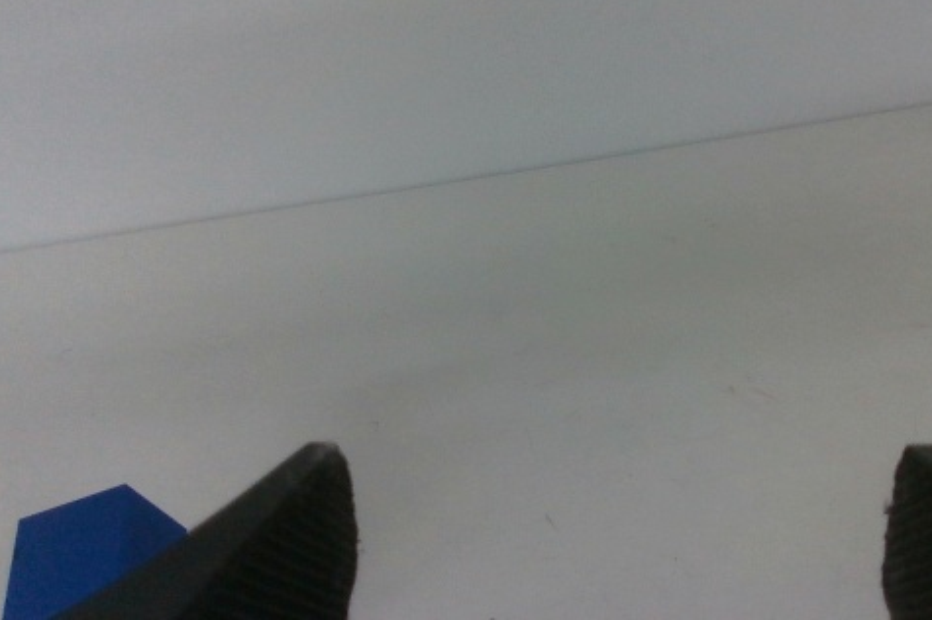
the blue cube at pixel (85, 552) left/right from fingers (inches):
left: 8.6
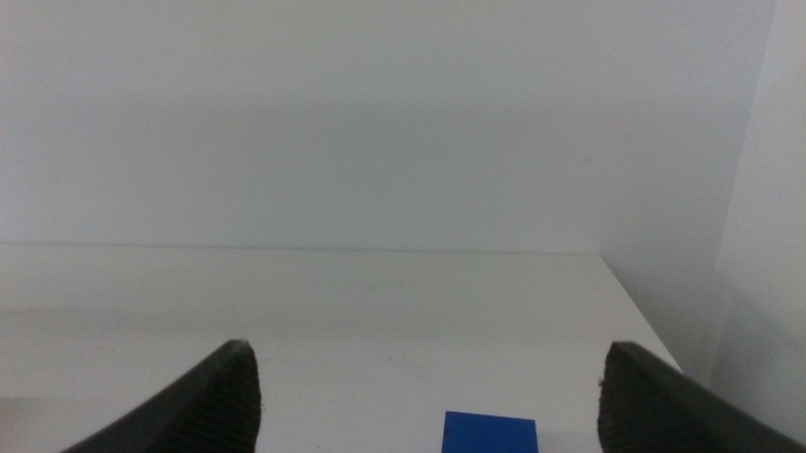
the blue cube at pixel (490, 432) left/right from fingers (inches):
right: 1.8
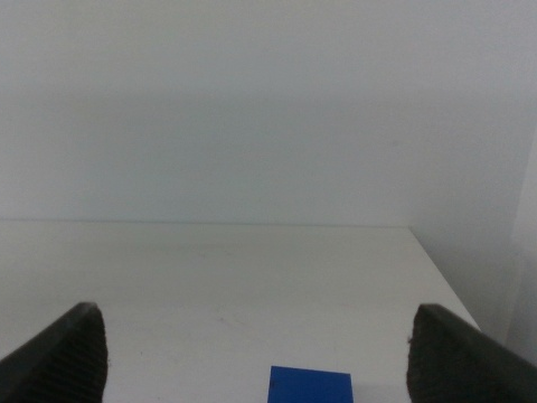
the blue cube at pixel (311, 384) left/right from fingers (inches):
right: 1.8
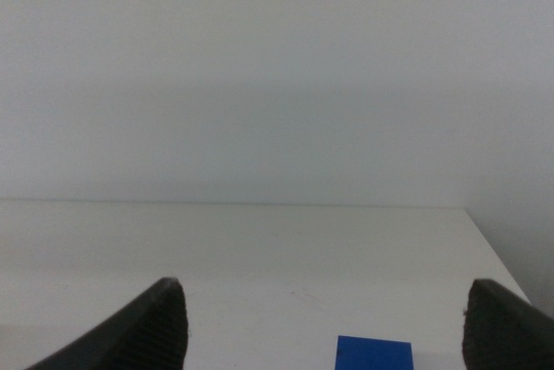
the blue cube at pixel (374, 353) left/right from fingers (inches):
right: 1.8
